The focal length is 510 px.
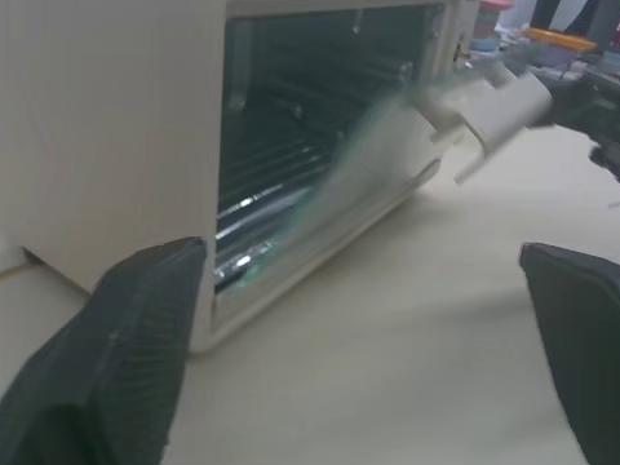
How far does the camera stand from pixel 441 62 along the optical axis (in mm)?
346

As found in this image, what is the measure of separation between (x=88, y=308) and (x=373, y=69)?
1.119ft

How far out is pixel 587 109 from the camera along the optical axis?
284mm

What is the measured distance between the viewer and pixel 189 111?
167 millimetres

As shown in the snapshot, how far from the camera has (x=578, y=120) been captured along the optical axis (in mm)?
288

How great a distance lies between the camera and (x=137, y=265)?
0.081 meters

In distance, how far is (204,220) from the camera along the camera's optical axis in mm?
185

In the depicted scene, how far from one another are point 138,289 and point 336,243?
24.6cm

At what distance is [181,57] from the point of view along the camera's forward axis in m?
0.160

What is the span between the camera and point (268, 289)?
0.862 feet

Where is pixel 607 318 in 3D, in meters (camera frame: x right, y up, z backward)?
(0.042, -0.012, -0.071)

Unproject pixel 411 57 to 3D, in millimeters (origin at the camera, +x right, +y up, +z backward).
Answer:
(71, 123, -354)

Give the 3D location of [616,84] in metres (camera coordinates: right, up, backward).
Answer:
(0.171, 0.083, -0.275)

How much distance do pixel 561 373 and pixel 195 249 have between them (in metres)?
0.068

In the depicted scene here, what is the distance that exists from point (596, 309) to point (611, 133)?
0.255m

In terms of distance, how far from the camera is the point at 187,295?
9.0 centimetres
